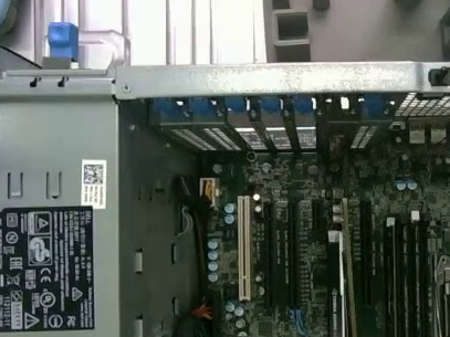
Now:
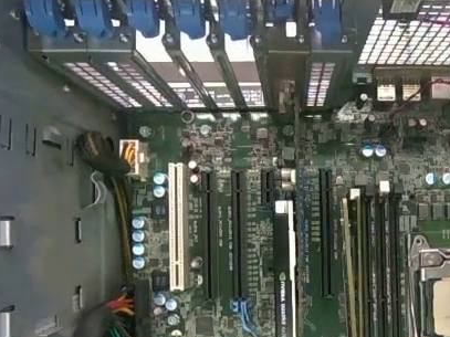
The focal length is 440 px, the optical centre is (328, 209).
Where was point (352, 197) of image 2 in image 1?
[388, 224]
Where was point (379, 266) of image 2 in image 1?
[410, 281]
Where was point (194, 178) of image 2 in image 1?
[258, 208]
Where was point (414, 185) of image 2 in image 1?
[440, 213]
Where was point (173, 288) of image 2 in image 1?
[241, 298]
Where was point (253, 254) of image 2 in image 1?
[305, 270]
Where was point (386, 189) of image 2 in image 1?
[416, 218]
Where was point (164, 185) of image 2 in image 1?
[233, 213]
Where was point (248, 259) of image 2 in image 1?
[301, 274]
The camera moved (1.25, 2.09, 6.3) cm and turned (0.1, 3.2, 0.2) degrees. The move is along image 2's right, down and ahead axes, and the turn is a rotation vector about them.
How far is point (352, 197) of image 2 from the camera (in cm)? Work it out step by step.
Same point in image 1: (388, 224)
Lens distortion: small
Without the rotation = (388, 224) rotated by (-0.1, -3.2, -0.2) degrees = (363, 225)
Disparity in y = 225 − 197 = 28 px
Pixels from centre = 225 − 209 = 16 px
Depth = (focal length × move down − pixels from centre × move ahead) ÷ disparity = (440 × 2.09 − 16 × 6.3) ÷ 28 = (919.6 − 100.8) ÷ 28 = 818.8 ÷ 28 = 29.2 cm
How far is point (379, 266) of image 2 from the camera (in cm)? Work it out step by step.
Same point in image 1: (410, 281)
Lens distortion: small
Without the rotation = (410, 281) rotated by (-0.1, -3.2, -0.2) degrees = (385, 281)
Disparity in y = 281 − 266 = 15 px
Pixels from centre = 281 − 209 = 72 px
Depth = (focal length × move down − pixels from centre × move ahead) ÷ disparity = (440 × 2.09 − 72 × 6.3) ÷ 15 = (919.6 − 453.6) ÷ 15 = 466 ÷ 15 = 31.1 cm
